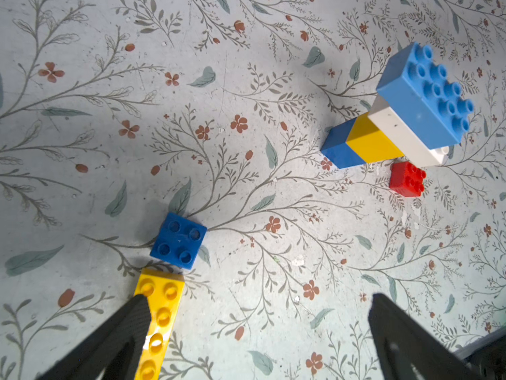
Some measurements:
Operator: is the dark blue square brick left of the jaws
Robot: Yes.
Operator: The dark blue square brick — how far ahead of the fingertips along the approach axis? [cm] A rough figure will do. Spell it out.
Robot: Seven centimetres.
